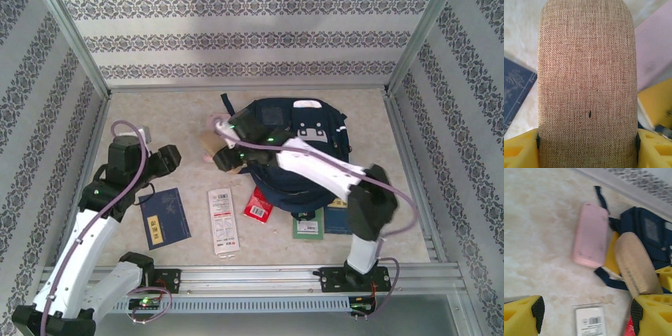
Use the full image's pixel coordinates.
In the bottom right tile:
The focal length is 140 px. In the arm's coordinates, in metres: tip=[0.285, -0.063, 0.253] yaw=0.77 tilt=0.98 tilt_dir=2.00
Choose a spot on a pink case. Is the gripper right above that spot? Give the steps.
Pink case: pixel (592, 239)
Where the gripper would land: (535, 312)
Offset right in the image ≈ 0.117 m
Offset up in the image ≈ 0.190 m
Image right, in the arm's axes = (cos(yaw), sin(yaw)) = (cos(0.77), sin(0.77)) = (0.718, 0.696)
Image up, in the arm's axes = (-sin(yaw), cos(yaw)) = (-0.696, 0.718)
Move = offset right × image right + offset up × image up = 0.117 × (0.718, 0.696) + 0.190 × (-0.696, 0.718) = (-0.048, 0.218) m
Goal = tip + move = (0.285, -0.063) + (-0.048, 0.218) = (0.237, 0.155) m
Distance to move = √((-0.048)² + 0.218²) = 0.223 m
Lined up (within 0.02 m)? 0.223 ≥ 0.02, so no
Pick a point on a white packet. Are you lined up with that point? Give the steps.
White packet: pixel (589, 322)
Where the gripper would land: (535, 312)
Offset right in the image ≈ 0.124 m
Offset up in the image ≈ -0.019 m
Image right, in the arm's axes = (cos(yaw), sin(yaw)) = (cos(0.77), sin(0.77)) = (0.718, 0.696)
Image up, in the arm's axes = (-sin(yaw), cos(yaw)) = (-0.696, 0.718)
Move = offset right × image right + offset up × image up = 0.124 × (0.718, 0.696) + (-0.019) × (-0.696, 0.718) = (0.102, 0.073) m
Goal = tip + move = (0.285, -0.063) + (0.102, 0.073) = (0.387, 0.010) m
Distance to move = √(0.102² + 0.073²) = 0.125 m
Lined up (within 0.02 m)? 0.125 ≥ 0.02, so no
